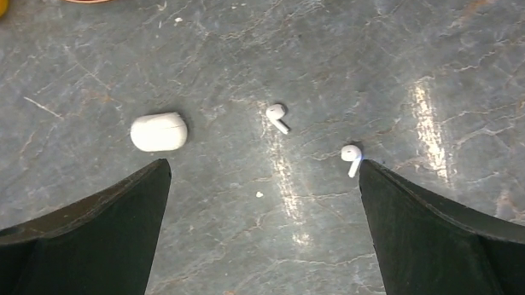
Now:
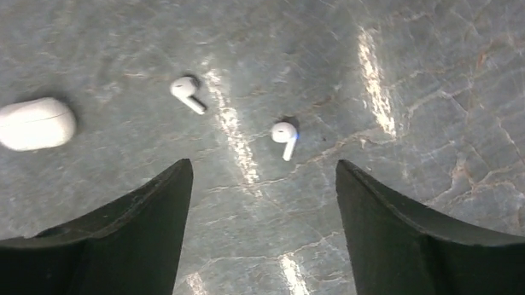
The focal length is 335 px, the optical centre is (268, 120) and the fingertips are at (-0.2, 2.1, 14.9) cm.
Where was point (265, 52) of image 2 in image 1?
[341, 89]
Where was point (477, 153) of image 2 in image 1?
[519, 185]
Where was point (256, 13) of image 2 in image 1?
[336, 60]
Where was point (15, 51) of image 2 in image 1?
[154, 78]
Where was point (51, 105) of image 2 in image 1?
[173, 118]
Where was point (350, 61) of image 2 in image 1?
[408, 100]
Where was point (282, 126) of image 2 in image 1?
[349, 147]
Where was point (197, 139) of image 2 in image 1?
[280, 154]
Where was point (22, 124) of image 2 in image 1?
[151, 130]
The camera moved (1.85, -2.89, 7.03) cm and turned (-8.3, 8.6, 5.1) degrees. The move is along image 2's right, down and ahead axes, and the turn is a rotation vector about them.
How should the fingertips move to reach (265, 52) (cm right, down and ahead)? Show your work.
Match in image 1: (341, 89)
Lens distortion: small
Corrected for the turn = (341, 89) rotated by (8.3, -8.6, -5.1) degrees = (286, 36)
Parallax in x = 286 - 265 = 21 px
Pixels from centre = 286 - 268 = 18 px
Depth = (focal length × move right - pixels from centre × move ahead) / parallax = (335 × 1.85 - 18 × 7.03) / 21 = (619.75 - 126.54) / 21 = 493.21 / 21 = 23.5 cm
Right of the camera = (x - centre x) × depth / focal length = (265 - 268) × 23.5 / 335 = -0.2 cm
Down from the camera = (y - centre y) × depth / focal length = (52 - 120) × 23.5 / 335 = -4.8 cm
Offset = (right, down, depth) - fingertips = (-0.2, -4.8, 23.5) - (-0.2, 2.1, 14.9) = (0.0, -6.9, 8.6) cm
Is that point where the fingertips would close? no
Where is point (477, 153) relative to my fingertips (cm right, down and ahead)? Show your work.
Match in image 1: (519, 185)
Lens distortion: small
Corrected for the turn = (519, 185) rotated by (8.3, -8.6, -5.1) degrees = (448, 114)
Parallax in y = 114 - 153 = -39 px
Pixels from centre = 114 - 120 = -6 px
Depth = (focal length × move down - pixels from centre × move ahead) / parallax = (335 × (-2.89) - (-6) × 7.03) / (-39) = (-968.15 - (-42.18)) / (-39) = -925.97 / (-39) = 23.7 cm
Right of the camera ≈ 15.0 cm
Down from the camera ≈ 2.4 cm
Offset = (right, down, depth) - fingertips = (15.0, 2.4, 23.7) - (-0.2, 2.1, 14.9) = (15.2, 0.3, 8.8) cm
Is that point where the fingertips would close? no
